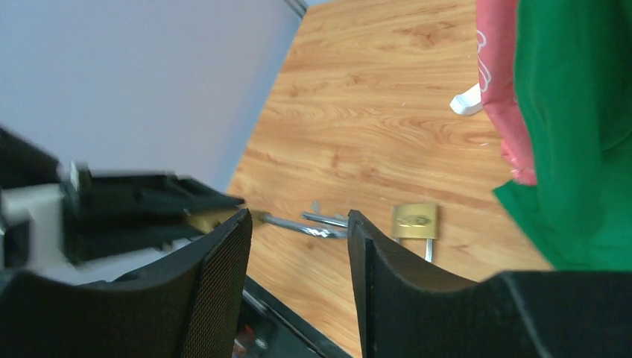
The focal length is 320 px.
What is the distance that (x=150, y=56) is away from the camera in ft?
2.308

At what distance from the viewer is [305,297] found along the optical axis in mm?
553

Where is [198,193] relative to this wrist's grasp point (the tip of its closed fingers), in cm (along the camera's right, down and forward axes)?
(-9.9, -0.4, 14.6)

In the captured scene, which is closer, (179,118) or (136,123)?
(136,123)

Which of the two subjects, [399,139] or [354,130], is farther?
[354,130]

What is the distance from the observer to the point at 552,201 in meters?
0.196

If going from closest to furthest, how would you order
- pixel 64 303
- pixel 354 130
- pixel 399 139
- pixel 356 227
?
1. pixel 64 303
2. pixel 356 227
3. pixel 399 139
4. pixel 354 130

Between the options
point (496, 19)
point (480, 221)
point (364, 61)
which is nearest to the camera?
point (496, 19)

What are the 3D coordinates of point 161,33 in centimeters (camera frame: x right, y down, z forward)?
(-33.7, -32.0, 70.7)

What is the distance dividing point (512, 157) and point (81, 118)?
75.4cm

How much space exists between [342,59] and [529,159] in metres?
0.498

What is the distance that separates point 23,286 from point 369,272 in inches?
3.00

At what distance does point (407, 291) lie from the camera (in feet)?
0.203

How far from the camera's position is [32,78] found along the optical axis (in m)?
0.585

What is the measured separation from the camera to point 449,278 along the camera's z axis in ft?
0.241

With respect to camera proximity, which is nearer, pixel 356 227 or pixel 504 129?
pixel 356 227

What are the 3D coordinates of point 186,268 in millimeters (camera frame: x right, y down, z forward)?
(-32, 23, 80)

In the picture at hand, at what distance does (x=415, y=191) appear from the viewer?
0.490m

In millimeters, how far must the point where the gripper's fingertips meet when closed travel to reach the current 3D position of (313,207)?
466

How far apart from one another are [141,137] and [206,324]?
0.746 meters

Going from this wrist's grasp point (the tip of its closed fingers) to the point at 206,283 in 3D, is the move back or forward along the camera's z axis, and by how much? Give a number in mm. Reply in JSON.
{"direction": "back", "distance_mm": 65}

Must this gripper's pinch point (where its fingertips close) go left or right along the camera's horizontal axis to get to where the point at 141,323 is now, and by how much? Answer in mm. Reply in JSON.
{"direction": "left", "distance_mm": 23}

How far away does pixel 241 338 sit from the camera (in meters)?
0.602

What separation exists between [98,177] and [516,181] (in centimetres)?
44.8

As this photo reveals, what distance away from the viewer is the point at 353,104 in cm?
64.3

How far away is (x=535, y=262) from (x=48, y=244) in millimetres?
464

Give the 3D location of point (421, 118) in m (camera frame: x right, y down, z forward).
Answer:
(0.179, -0.096, 0.530)
